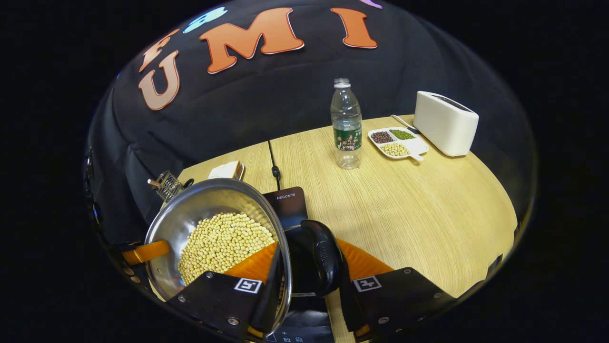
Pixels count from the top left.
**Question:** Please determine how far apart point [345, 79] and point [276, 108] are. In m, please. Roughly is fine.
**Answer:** 0.36 m

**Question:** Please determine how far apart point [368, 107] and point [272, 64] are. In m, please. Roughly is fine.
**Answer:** 0.44 m

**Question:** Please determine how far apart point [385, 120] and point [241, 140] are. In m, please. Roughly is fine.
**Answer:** 0.58 m

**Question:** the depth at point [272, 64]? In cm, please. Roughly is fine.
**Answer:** 38 cm

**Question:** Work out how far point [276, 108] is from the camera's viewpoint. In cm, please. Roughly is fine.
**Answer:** 51 cm

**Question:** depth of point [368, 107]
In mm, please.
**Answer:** 562 mm

